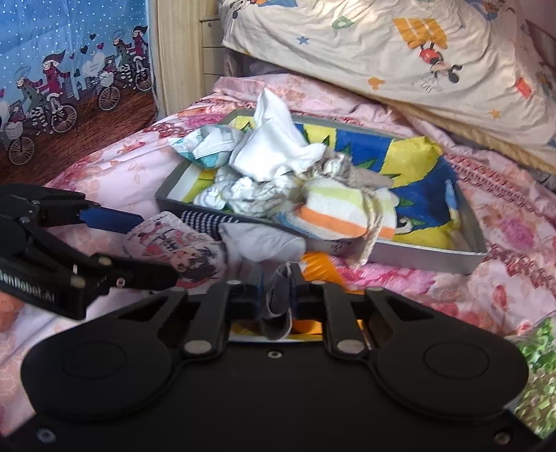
greater camera distance (the surface at <168, 303>, the surface at <206, 420>):
surface at <168, 303>
distance from the surface at <218, 142> to the surface at <410, 375> (centimeters):
32.8
camera-to-surface at <213, 325> distance (centimeters):
6.6
distance camera to the surface at <218, 142> (centimeters):
32.2
the surface at <410, 375> distance from viewpoint (centimeters):
4.3
sensor-to-surface at <310, 311> distance (centimeters):
9.7
